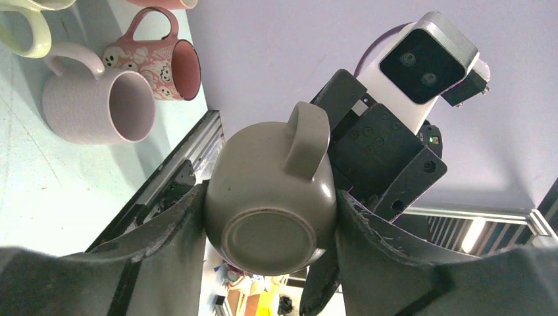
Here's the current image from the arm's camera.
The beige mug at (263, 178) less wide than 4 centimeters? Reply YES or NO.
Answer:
NO.
